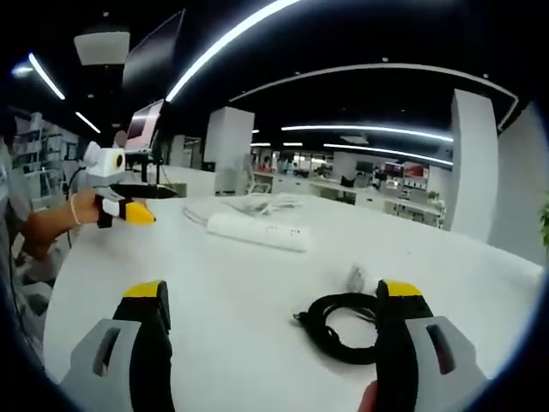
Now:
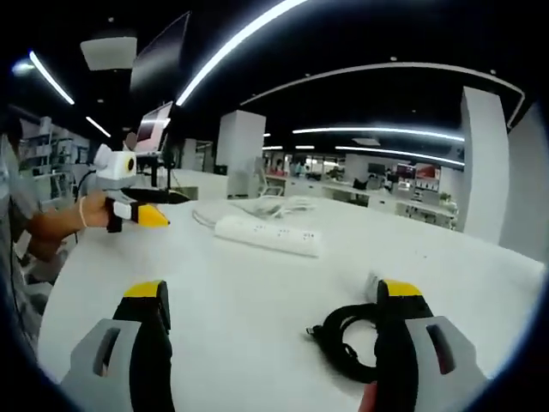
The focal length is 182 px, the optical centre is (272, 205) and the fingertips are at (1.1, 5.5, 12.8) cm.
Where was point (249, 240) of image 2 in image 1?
[239, 237]
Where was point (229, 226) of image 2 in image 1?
[220, 223]
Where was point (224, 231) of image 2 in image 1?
[216, 228]
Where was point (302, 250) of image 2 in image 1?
[290, 245]
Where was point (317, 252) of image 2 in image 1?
[304, 247]
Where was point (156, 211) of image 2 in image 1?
[144, 209]
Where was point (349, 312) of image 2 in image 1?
[332, 300]
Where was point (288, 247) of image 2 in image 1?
[277, 243]
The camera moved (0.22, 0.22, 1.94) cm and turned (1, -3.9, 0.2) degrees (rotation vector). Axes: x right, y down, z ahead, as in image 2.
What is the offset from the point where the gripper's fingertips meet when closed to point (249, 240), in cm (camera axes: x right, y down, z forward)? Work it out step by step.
In image 1: (239, 237)
Lens distortion: small
Corrected for the turn = (239, 237) rotated by (-1, 3.9, -0.2) degrees = (252, 240)
Parallax in x = 252 - 249 = 3 px, too small to triangulate
Depth ≈ 32.5 cm
Right of the camera ≈ -4.3 cm
Down from the camera ≈ 6.5 cm
Offset = (right, down, depth) - fingertips = (-4.3, 6.5, 32.5) - (1.1, 5.5, 12.8) = (-5.4, 1.0, 19.7) cm
Would closing now pinch that exact spot? no
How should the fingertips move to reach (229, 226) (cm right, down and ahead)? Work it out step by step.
In image 1: (220, 223)
Lens distortion: small
Corrected for the turn = (220, 223) rotated by (-1, 3.9, -0.2) degrees = (233, 226)
Parallax in x = 233 - 229 = 4 px, too small to triangulate
Depth ≈ 34.4 cm
Right of the camera ≈ -8.4 cm
Down from the camera ≈ 4.0 cm
Offset = (right, down, depth) - fingertips = (-8.4, 4.0, 34.4) - (1.1, 5.5, 12.8) = (-9.5, -1.5, 21.6) cm
Would closing now pinch that exact spot? no
